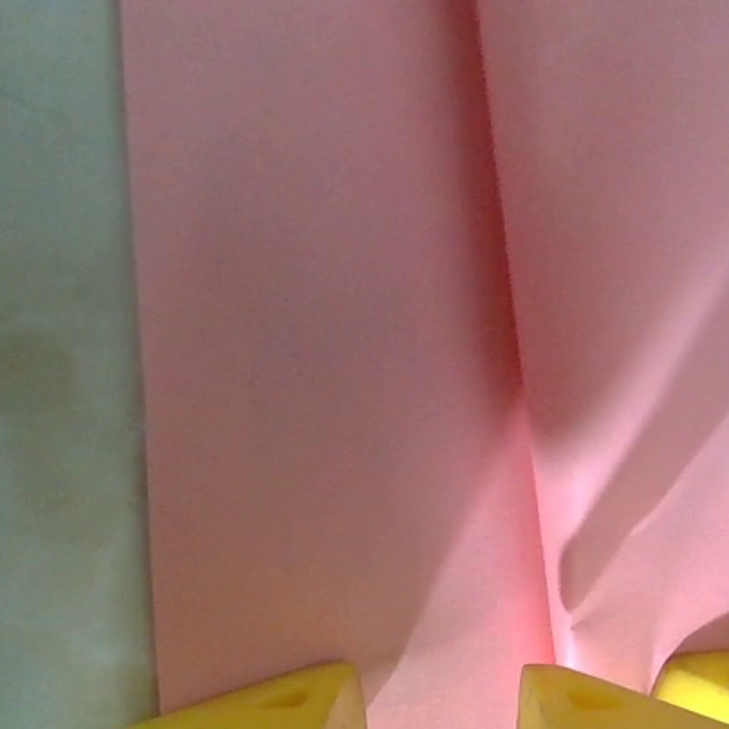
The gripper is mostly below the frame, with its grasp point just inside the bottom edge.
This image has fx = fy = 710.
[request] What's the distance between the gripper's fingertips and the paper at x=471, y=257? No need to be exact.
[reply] I estimate 6cm.
